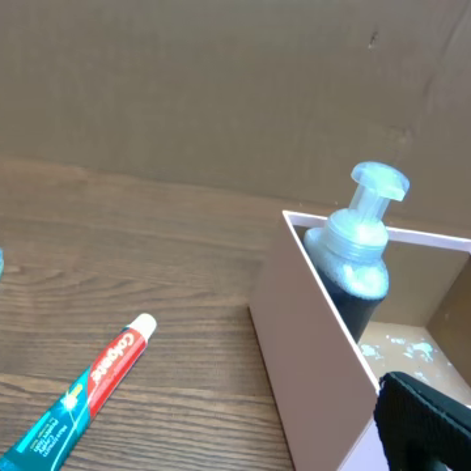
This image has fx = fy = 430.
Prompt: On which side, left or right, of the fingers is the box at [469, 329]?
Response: Right

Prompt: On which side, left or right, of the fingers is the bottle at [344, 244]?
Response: Right

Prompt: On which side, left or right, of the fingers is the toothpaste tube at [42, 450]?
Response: Left

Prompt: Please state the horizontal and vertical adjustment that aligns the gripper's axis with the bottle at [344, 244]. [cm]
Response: 11 cm to the right, 5 cm down

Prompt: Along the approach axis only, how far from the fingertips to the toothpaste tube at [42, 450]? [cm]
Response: Roughly 9 cm

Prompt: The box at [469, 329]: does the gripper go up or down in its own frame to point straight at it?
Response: Down

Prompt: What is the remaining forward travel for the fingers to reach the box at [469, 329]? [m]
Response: Roughly 0.22 m

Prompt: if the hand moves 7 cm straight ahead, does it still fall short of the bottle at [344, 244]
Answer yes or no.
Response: Yes

